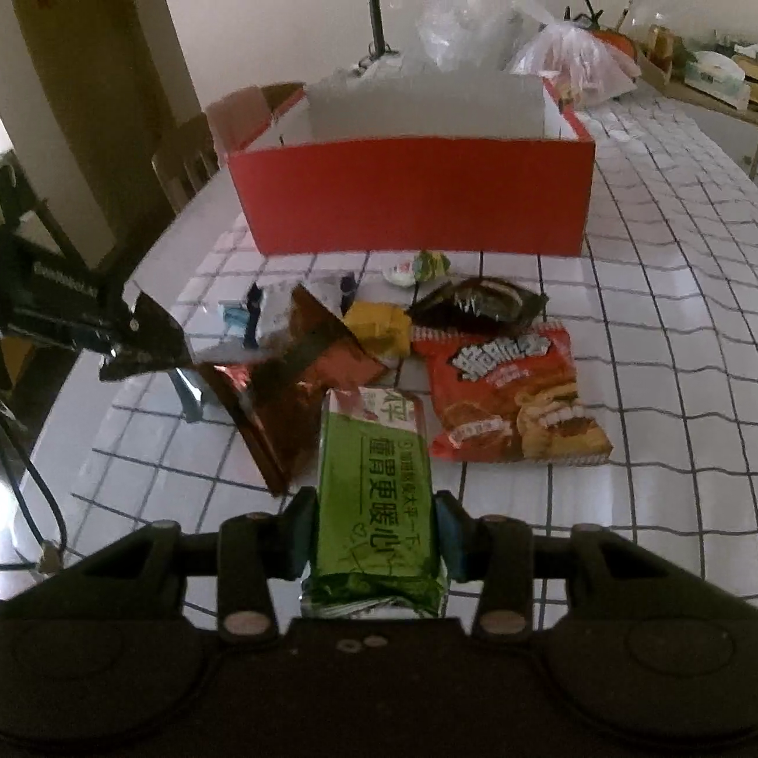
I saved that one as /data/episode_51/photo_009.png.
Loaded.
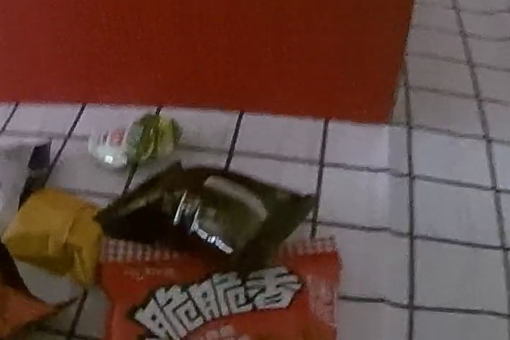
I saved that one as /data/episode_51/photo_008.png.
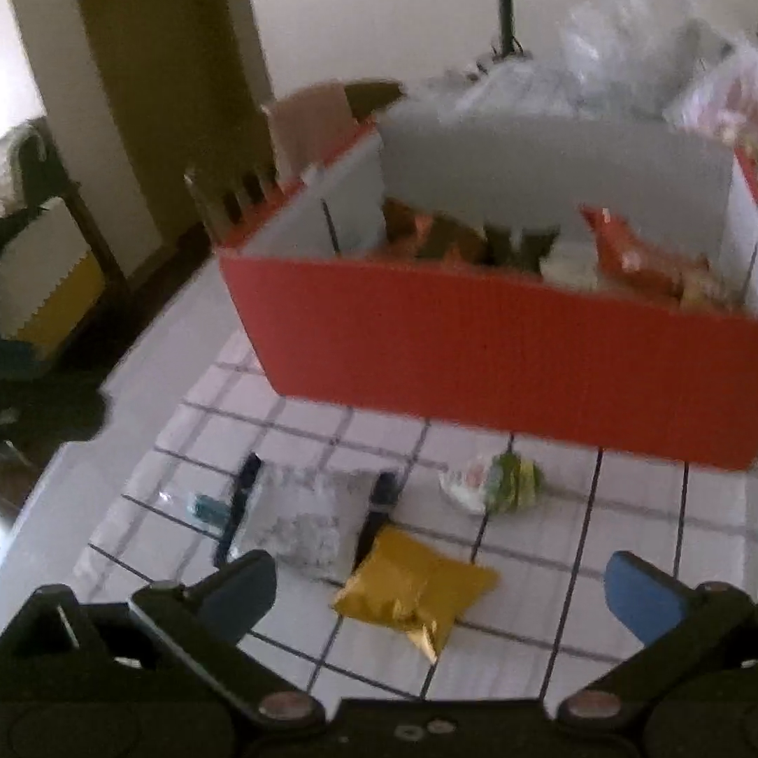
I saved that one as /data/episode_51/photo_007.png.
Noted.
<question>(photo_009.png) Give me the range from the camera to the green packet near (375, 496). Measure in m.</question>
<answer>0.130</answer>
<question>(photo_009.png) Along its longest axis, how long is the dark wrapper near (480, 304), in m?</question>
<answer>0.076</answer>
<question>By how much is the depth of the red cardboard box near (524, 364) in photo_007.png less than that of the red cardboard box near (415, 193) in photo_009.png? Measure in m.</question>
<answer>0.068</answer>
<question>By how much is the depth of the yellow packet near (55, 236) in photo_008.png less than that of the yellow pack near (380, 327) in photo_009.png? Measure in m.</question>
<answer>0.051</answer>
